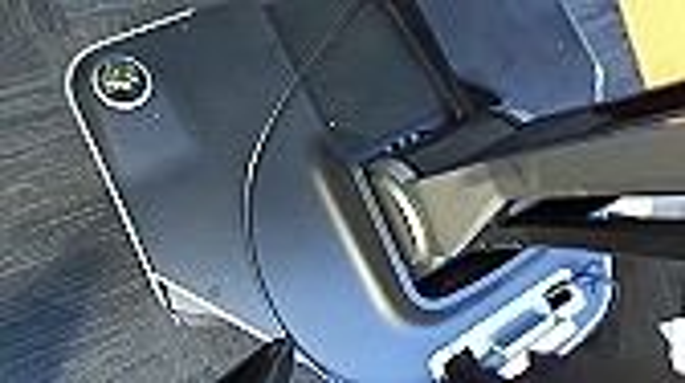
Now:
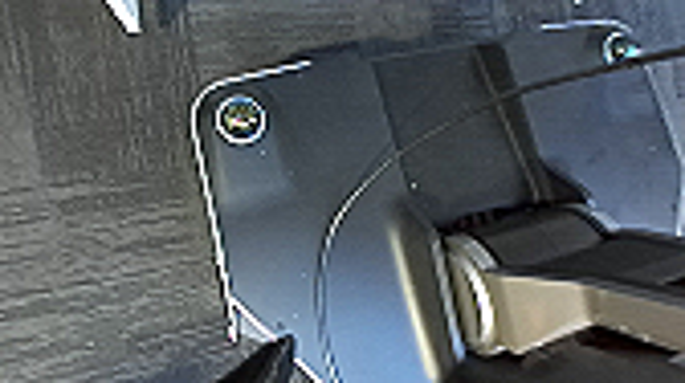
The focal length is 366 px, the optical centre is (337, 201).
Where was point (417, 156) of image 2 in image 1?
[330, 93]
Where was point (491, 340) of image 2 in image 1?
[426, 252]
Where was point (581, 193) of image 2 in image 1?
[495, 96]
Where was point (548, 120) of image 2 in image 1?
[455, 33]
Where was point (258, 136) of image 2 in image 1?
[146, 97]
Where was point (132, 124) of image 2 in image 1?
[28, 127]
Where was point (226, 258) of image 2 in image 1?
[137, 233]
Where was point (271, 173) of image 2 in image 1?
[170, 134]
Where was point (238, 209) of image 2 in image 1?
[141, 179]
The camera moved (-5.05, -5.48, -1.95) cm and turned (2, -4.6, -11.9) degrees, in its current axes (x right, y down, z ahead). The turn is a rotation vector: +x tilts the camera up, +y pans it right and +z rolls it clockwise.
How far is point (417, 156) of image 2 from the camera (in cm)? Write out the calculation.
In image 1: (330, 93)
Lens distortion: small
Without the rotation = (330, 93) rotated by (-2, 4.6, 11.9) degrees = (380, 110)
Parallax in y = 110 − 156 = -46 px
Pixels from centre = 110 − 201 = -91 px
Depth = (focal length × move down − pixels from centre × move ahead) / parallax = (366 × (-5.48) − (-91) × (-1.95)) / (-46) = (-2005.68 − 177.45) / (-46) = -2183.13 / (-46) = 47.5 cm
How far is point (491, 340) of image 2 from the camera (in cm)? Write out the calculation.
In image 1: (426, 252)
Lens distortion: small
Without the rotation = (426, 252) rotated by (-2, 4.6, 11.9) degrees = (444, 287)
Parallax in y = 287 − 340 = -53 px
Pixels from centre = 287 − 201 = 86 px
Depth = (focal length × move down − pixels from centre × move ahead) / parallax = (366 × (-5.48) − 86 × (-1.95)) / (-53) = (-2005.68 − (-167.7)) / (-53) = -1837.98 / (-53) = 34.7 cm
